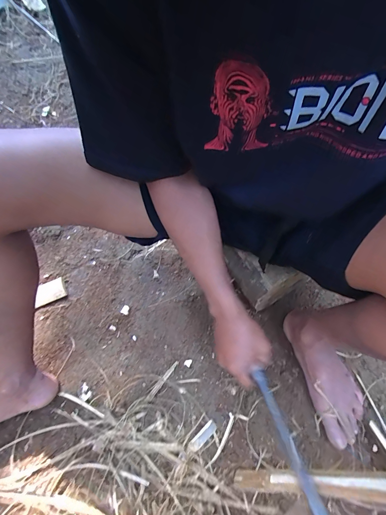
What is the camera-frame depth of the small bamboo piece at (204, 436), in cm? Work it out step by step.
Edges: (215, 423), (189, 450)
Actual span across the view ≈ 6.8 cm
Apparent span = √((215 − 189)² + (450 − 423)²) = 37 px
Focal length ≈ 280 px
Distance from the camera = focal length × actual span / apparent span = 280 × 6.8 / 37 = 51.5 cm
